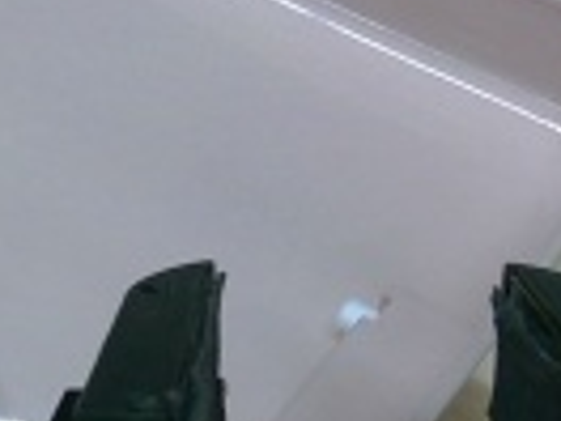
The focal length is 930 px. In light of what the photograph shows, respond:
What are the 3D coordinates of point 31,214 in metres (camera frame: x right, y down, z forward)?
(-0.047, 0.001, 0.177)

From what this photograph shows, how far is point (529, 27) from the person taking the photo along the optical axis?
193mm

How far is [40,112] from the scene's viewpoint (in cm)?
19.6

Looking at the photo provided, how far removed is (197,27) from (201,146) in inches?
1.48

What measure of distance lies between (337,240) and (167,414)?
10.4 centimetres

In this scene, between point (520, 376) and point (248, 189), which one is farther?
point (248, 189)

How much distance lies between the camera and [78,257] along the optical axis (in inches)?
6.71

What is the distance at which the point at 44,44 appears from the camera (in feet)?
0.690

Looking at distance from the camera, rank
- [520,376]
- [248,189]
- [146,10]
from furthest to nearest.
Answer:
[146,10]
[248,189]
[520,376]

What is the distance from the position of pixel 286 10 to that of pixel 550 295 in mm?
139

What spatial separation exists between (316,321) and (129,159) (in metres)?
0.054

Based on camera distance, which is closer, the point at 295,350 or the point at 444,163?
the point at 295,350

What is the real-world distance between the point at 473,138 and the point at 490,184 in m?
0.013

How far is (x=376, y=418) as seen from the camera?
0.137m

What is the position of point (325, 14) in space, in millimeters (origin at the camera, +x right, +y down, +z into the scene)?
(10, -45, 216)

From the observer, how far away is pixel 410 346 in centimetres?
14.7

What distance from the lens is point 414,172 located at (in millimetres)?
185

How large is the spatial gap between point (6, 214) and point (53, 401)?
0.044 meters

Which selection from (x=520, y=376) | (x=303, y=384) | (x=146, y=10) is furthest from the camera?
(x=146, y=10)

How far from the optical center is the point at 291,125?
0.195 m

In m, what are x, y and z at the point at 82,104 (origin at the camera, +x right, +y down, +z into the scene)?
(-0.042, -0.022, 0.198)

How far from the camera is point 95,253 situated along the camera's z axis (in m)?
0.172

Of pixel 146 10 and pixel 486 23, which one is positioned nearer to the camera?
pixel 486 23
